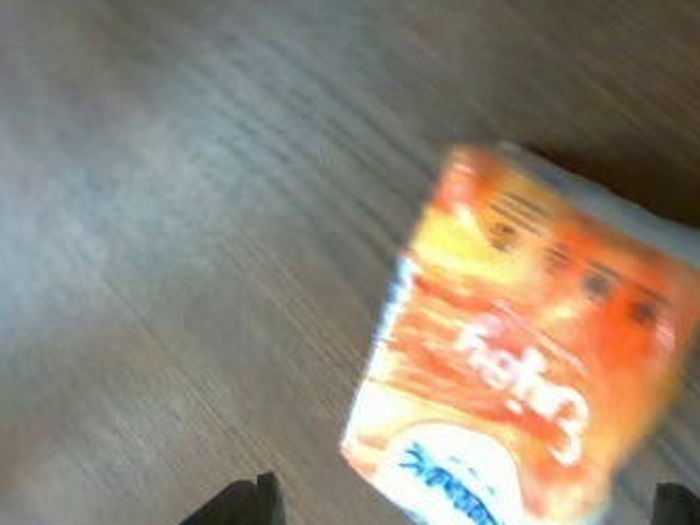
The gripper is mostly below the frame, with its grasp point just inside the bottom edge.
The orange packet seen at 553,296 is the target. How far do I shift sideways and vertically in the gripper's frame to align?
Right: 0.017 m / up: 0.021 m
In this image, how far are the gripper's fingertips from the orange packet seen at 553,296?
About 0.040 m
